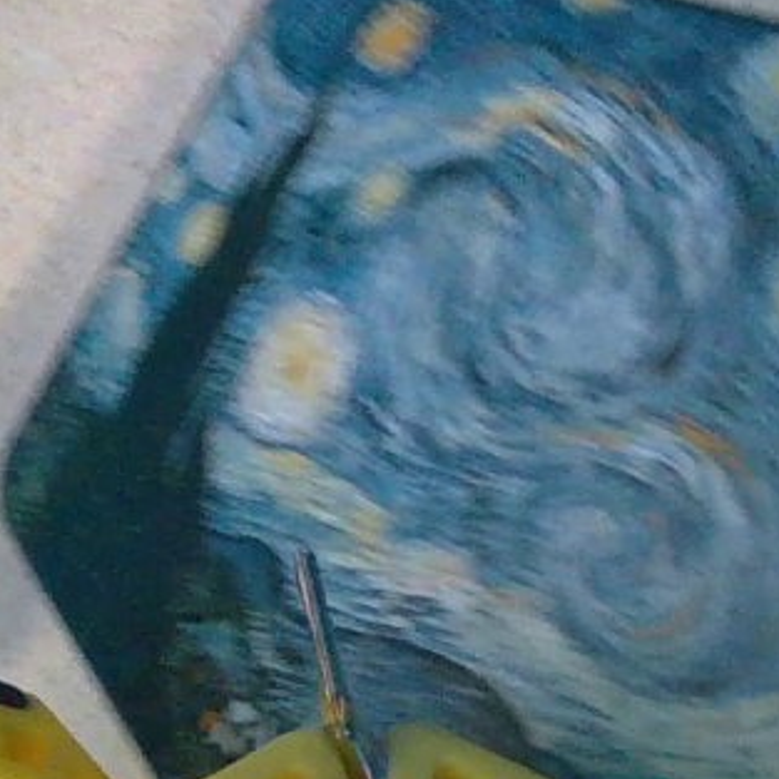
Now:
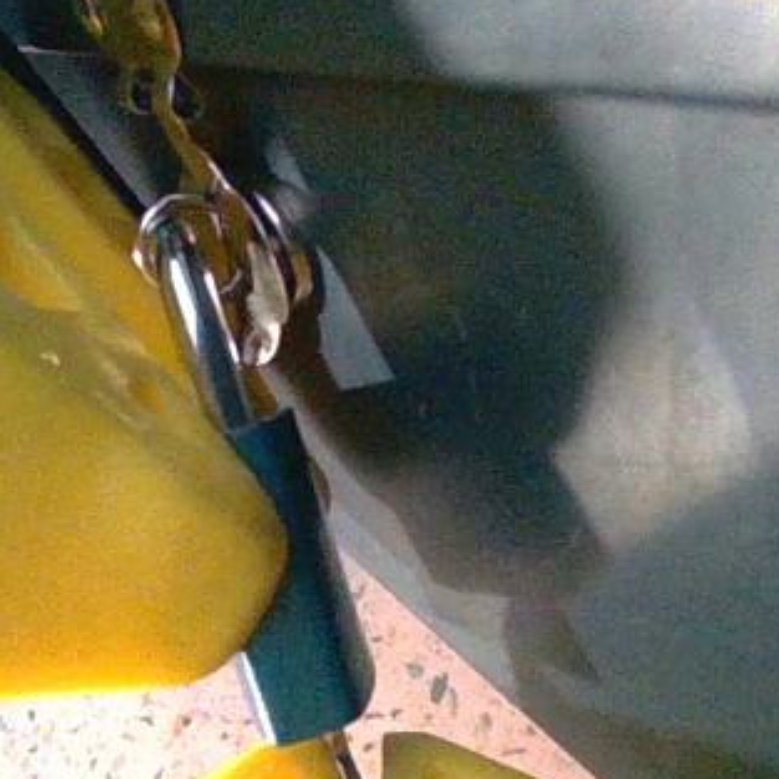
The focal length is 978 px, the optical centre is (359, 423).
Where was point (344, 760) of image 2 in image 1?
on the gripper
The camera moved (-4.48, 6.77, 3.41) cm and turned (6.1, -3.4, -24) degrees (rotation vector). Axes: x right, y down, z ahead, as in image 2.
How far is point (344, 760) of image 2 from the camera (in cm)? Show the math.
Match in image 1: it moves with the camera, so can't triangulate
Depth: about 8.5 cm
